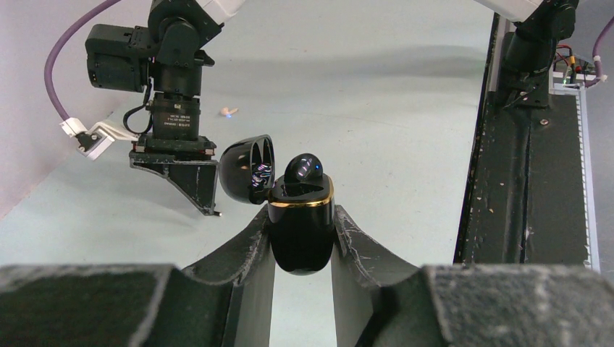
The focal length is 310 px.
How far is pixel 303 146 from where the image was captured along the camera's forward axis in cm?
50.9

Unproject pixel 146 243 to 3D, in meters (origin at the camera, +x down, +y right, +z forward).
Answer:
(0.102, -0.236, 0.449)

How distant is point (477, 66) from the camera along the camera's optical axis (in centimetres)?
55.2

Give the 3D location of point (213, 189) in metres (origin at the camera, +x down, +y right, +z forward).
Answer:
(0.020, -0.127, 0.414)

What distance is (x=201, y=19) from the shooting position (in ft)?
1.050

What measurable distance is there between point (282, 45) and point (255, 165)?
26.13 inches

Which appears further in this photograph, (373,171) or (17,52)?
(17,52)

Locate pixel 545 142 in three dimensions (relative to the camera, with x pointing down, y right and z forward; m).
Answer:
(-0.043, 0.325, 0.425)

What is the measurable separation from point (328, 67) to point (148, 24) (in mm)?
374

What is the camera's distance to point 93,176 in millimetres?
562

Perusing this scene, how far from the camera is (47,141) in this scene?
1.937 feet

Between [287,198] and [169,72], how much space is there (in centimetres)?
31.3

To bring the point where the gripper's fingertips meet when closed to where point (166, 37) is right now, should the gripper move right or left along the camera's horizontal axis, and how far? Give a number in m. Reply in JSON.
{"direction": "left", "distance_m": 0.144}

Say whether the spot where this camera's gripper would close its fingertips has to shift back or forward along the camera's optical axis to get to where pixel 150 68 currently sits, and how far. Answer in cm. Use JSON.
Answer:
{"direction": "forward", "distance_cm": 21.1}

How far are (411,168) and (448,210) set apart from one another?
0.261 feet

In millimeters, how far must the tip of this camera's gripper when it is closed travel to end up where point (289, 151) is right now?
365

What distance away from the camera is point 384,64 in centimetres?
60.2

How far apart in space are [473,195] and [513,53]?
10.31 inches

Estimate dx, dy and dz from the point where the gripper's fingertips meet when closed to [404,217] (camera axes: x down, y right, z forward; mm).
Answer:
(37, 125, 253)

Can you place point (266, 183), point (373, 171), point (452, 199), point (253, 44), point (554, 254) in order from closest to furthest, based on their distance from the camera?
point (266, 183) < point (554, 254) < point (452, 199) < point (373, 171) < point (253, 44)

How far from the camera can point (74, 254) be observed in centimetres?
46.3

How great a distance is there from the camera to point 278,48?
703 mm

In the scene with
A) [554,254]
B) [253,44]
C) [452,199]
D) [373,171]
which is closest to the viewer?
[554,254]

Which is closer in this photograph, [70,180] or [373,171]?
[373,171]

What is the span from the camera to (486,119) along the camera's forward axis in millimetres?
472

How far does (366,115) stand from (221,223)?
291 mm
